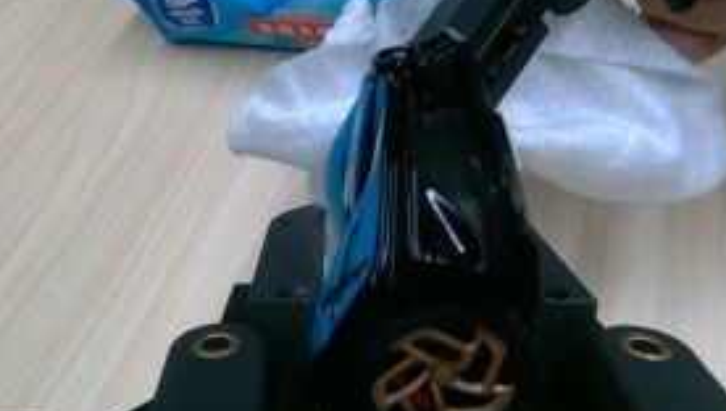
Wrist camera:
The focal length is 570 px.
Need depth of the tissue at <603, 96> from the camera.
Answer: The picture puts the tissue at <603, 96> at a depth of 6.2 inches.
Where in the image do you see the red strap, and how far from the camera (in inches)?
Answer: I don't see the red strap anywhere in the frame.
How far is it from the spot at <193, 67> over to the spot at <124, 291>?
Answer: The Euclidean distance from the spot at <193, 67> to the spot at <124, 291> measures 5.1 inches.
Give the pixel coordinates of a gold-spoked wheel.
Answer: <443, 378>
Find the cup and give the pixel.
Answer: No cup in view, so I can't say.
